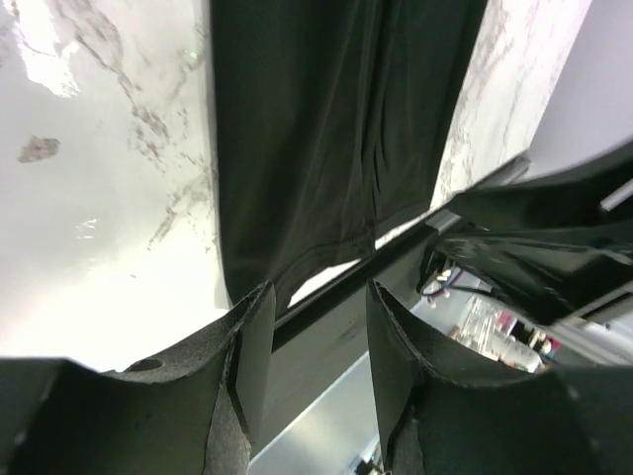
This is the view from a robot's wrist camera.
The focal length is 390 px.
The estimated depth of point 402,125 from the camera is 26.3 cm.
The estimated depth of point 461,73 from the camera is 28.9 cm.
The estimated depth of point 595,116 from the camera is 62.0 cm.
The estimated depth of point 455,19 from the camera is 25.5 cm.
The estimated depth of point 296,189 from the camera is 19.7 cm.
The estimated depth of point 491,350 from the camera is 97.7 cm.
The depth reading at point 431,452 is 6.5 cm.
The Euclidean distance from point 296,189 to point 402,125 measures 10.8 cm.
